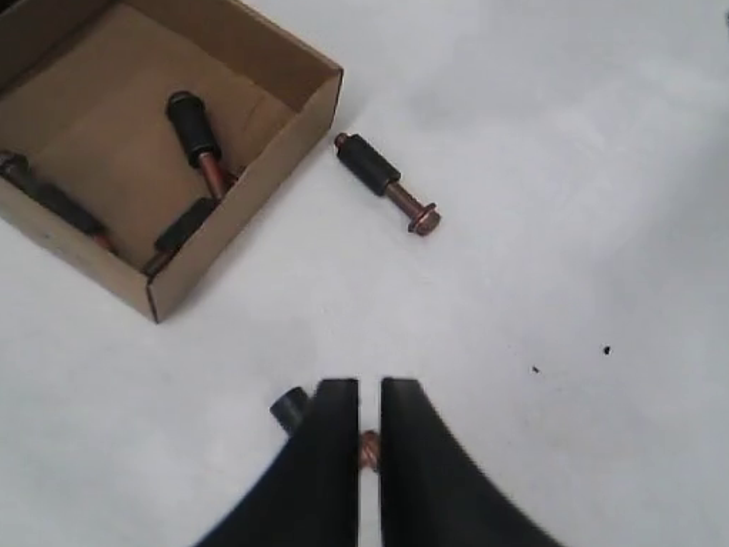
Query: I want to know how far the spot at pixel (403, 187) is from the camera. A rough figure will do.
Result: 38 cm
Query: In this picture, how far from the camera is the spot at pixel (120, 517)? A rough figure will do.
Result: 30 cm
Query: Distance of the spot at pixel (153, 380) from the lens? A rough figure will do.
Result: 32 cm
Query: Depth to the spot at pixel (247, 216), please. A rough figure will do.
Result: 35 cm
